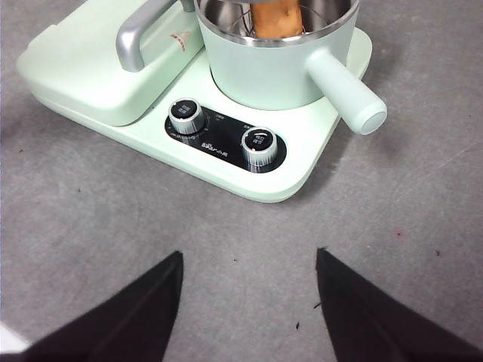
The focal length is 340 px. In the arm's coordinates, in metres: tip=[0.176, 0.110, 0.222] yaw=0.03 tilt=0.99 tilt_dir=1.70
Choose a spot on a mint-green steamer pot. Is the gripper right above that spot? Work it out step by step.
Mint-green steamer pot: pixel (284, 73)
Where the gripper would land: (279, 351)
Offset right in the image ≈ 0.019 m
Offset up in the image ≈ 0.214 m
Image right, in the arm's axes = (cos(yaw), sin(yaw)) = (cos(0.03), sin(0.03)) = (1.000, 0.030)
Image up, in the arm's axes = (-sin(yaw), cos(yaw)) = (-0.030, 1.000)
Move = offset right * image right + offset up * image up = 0.019 * (1.000, 0.030) + 0.214 * (-0.030, 1.000) = (0.013, 0.215) m
Goal = tip + move = (0.176, 0.110) + (0.013, 0.215) = (0.189, 0.325) m
Distance to move = sqrt(0.013^2 + 0.215^2) = 0.215 m
Lined up (within 0.02 m)? 0.215 >= 0.02, so no
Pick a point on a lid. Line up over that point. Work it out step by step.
Lid: pixel (69, 65)
Where the gripper would land: (279, 351)
Offset right in the image ≈ -0.208 m
Offset up in the image ≈ 0.264 m
Image right, in the arm's axes = (cos(yaw), sin(yaw)) = (cos(0.03), sin(0.03)) = (1.000, 0.030)
Image up, in the arm's axes = (-sin(yaw), cos(yaw)) = (-0.030, 1.000)
Move = offset right * image right + offset up * image up = -0.208 * (1.000, 0.030) + 0.264 * (-0.030, 1.000) = (-0.216, 0.258) m
Goal = tip + move = (0.176, 0.110) + (-0.216, 0.258) = (-0.040, 0.368) m
Distance to move = sqrt((-0.216)^2 + 0.258^2) = 0.336 m
Lined up already (within 0.02 m)? 0.336 >= 0.02, so no
